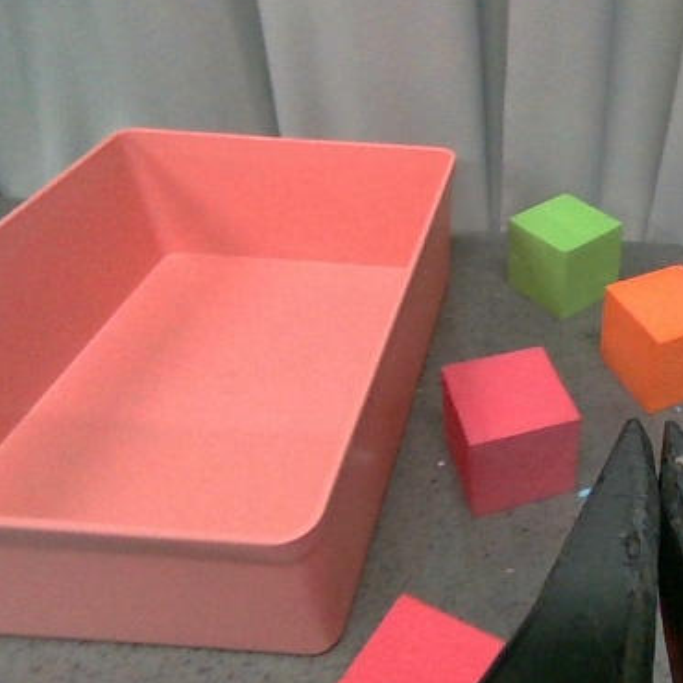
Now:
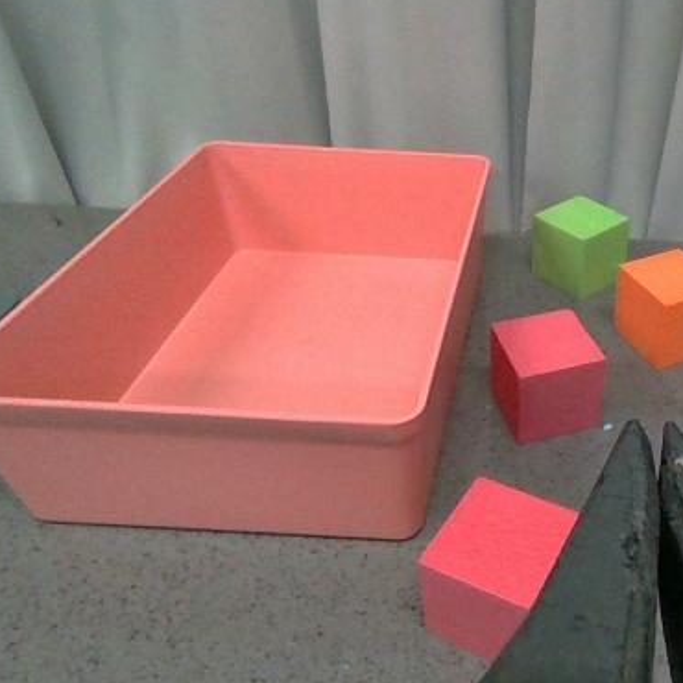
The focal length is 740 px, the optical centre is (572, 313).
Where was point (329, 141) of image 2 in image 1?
[275, 125]
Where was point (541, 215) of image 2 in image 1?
[518, 218]
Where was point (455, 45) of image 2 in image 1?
[416, 14]
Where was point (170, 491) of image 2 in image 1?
[9, 603]
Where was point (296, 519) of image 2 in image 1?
[177, 633]
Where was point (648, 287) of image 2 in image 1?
[639, 317]
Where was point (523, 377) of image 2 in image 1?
[474, 444]
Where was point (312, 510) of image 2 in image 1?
[194, 625]
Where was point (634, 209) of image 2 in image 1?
[630, 207]
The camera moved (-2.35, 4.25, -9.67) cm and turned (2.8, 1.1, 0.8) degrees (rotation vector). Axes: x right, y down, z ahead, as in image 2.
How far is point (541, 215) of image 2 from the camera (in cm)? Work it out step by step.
In image 1: (518, 218)
Lens distortion: small
Without the rotation = (518, 218) rotated by (-2.8, -1.1, -0.8) degrees = (503, 255)
Parallax in y = 255 - 215 = 40 px
Pixels from centre = 255 - 313 = -58 px
Depth = (focal length · move down - pixels from centre · move ahead) / parallax = (740 · 4.25 - (-58) · (-9.67)) / 40 = (3145 - 560.86) / 40 = 2584.14 / 40 = 64.6 cm
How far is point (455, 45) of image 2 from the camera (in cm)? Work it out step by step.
In image 1: (416, 14)
Lens distortion: small
Without the rotation = (416, 14) rotated by (-2.8, -1.1, -0.8) degrees = (400, 56)
Parallax in x = 400 - 455 = -55 px
Pixels from centre = 400 - 572 = -172 px
Depth = (focal length · move right - pixels from centre · move ahead) / parallax = (740 · (-2.35) - (-172) · (-9.67)) / (-55) = (-1739 - 1663.24) / (-55) = -3402.24 / (-55) = 61.9 cm
